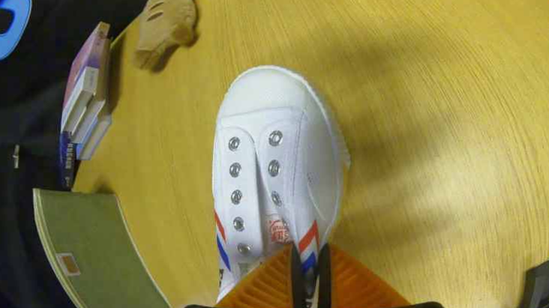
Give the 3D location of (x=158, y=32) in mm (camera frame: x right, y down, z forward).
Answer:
(-180, -201, 293)

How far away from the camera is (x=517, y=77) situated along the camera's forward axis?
117mm

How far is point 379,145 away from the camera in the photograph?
0.18m

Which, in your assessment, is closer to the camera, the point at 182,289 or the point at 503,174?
the point at 503,174

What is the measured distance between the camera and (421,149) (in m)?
0.16

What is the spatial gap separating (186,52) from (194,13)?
85 mm

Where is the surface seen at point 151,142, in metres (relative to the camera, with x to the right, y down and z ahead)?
(-0.186, -0.020, 0.340)

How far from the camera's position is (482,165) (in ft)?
0.45

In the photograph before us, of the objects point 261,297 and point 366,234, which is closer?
point 261,297

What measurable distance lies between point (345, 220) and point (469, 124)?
135mm

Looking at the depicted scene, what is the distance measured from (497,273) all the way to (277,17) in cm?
37.2

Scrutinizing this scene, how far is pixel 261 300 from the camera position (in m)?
0.09

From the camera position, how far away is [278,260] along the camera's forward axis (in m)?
0.12

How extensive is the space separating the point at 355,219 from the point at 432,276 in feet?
0.30

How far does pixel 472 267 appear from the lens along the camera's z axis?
0.13 meters

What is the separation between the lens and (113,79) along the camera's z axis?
0.47 m

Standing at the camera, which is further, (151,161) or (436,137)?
(151,161)

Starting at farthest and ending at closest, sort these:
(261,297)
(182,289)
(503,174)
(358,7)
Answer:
1. (182,289)
2. (358,7)
3. (503,174)
4. (261,297)

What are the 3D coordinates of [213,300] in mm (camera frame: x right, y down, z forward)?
(-92, 223, 270)

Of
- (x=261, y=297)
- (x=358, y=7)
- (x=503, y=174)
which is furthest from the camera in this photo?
(x=358, y=7)

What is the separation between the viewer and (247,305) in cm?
8.1

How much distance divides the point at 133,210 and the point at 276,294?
0.37 m

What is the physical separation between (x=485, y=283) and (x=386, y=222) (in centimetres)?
12.1
